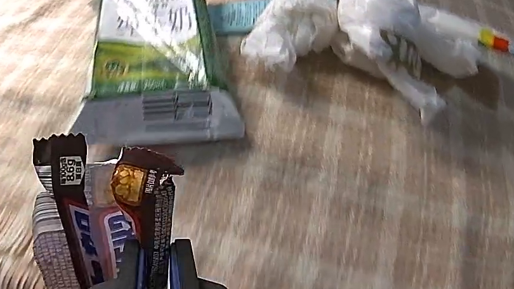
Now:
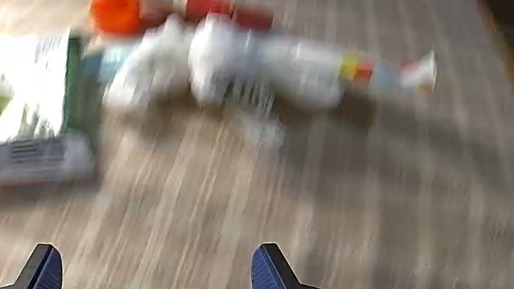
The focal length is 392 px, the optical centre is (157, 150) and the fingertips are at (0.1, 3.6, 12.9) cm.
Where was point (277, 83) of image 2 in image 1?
[425, 47]
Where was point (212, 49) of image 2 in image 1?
[377, 4]
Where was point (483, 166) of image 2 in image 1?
out of view
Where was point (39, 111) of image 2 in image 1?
[175, 64]
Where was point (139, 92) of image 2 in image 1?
[285, 49]
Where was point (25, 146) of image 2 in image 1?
[158, 105]
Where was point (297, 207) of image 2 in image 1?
[451, 177]
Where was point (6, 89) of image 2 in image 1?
[130, 40]
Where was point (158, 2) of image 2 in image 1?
out of view
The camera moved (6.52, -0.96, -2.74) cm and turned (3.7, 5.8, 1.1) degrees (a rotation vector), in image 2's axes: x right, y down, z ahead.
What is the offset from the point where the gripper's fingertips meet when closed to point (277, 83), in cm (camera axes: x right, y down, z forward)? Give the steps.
Same point in image 1: (425, 47)
Lens distortion: too large to triangulate
Depth ~ 23.2 cm
Right of the camera ~ 7.5 cm
Down from the camera ~ -4.1 cm
From the fingertips = (right, down, depth) - fingertips = (7.5, -4.1, 23.2) - (0.1, 3.6, 12.9) = (7.4, -7.7, 10.3) cm
Is that point where the fingertips would close? no
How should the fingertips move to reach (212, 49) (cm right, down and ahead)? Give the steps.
Same point in image 1: (377, 4)
Lens distortion: too large to triangulate
Depth ~ 21.7 cm
Right of the camera ~ 3.2 cm
Down from the camera ~ -5.8 cm
From the fingertips = (right, down, depth) - fingertips = (3.2, -5.8, 21.7) - (0.1, 3.6, 12.9) = (3.1, -9.4, 8.8) cm
Is that point where the fingertips would close? no
